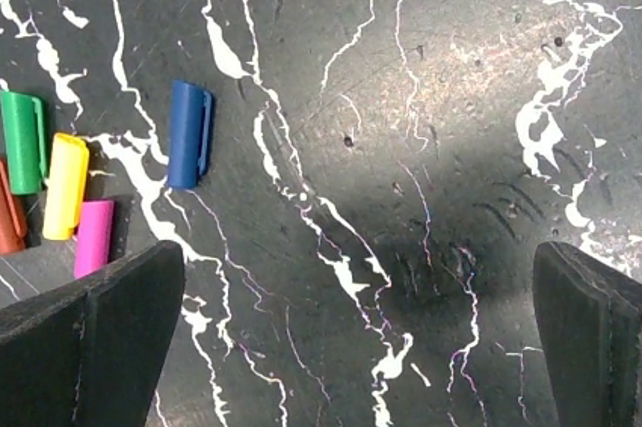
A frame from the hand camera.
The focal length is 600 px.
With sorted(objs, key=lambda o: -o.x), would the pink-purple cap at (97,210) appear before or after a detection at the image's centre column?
After.
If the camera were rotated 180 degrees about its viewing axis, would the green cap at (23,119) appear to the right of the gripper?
Yes.
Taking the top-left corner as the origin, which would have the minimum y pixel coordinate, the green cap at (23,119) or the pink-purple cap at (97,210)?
The green cap.
